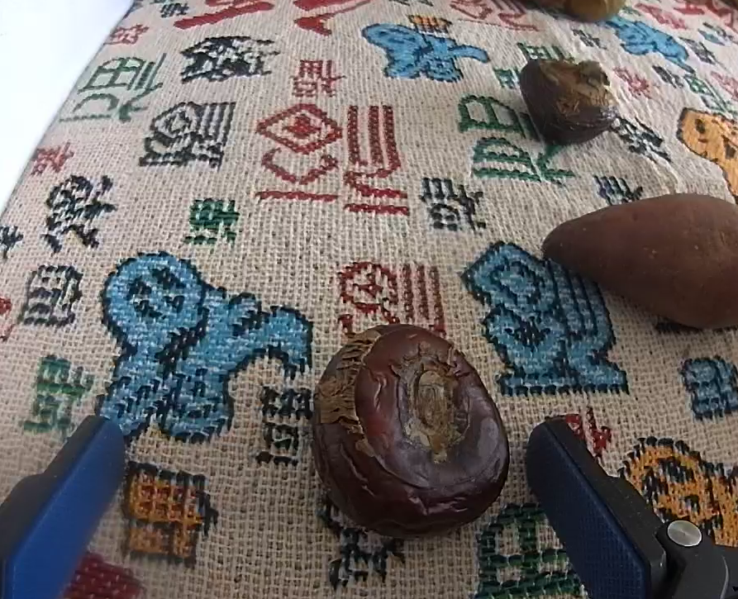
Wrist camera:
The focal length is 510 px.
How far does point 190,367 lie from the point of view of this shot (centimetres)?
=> 12.4 cm.
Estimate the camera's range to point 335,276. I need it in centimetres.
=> 14.4 cm.
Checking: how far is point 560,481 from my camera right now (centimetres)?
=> 9.4 cm.
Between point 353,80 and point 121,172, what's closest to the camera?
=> Point 121,172.
